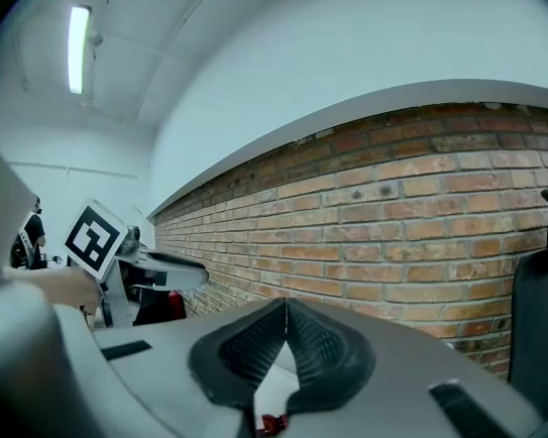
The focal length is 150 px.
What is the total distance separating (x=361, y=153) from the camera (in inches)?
15.41

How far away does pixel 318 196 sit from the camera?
482mm

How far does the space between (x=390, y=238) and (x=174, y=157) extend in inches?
58.99

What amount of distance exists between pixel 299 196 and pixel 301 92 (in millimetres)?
335

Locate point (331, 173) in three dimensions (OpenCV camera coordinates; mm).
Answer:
(183, -148, 454)

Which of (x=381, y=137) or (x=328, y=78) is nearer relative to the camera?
(x=328, y=78)

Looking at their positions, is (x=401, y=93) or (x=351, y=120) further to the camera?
(x=351, y=120)

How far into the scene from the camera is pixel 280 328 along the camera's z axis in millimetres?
94

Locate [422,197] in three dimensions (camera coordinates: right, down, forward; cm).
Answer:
(38.0, -5.7, 28.7)

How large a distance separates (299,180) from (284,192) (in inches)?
3.01

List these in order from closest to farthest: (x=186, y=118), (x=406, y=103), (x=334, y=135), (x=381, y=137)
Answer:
(x=406, y=103), (x=381, y=137), (x=334, y=135), (x=186, y=118)

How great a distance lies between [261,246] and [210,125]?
2.227ft

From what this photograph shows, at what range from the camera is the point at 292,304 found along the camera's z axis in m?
0.094

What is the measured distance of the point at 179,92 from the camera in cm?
145.0

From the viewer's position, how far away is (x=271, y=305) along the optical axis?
0.095 meters

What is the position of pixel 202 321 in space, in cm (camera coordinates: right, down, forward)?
(-3.9, 5.4, 6.9)

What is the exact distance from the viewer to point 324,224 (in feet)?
1.530

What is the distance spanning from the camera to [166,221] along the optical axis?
168.5 centimetres

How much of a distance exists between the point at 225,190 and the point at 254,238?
35.1 centimetres

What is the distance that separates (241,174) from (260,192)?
0.178 m

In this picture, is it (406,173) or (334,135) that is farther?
(334,135)

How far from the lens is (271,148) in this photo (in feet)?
1.821

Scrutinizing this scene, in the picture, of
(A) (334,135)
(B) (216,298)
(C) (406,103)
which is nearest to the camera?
(C) (406,103)
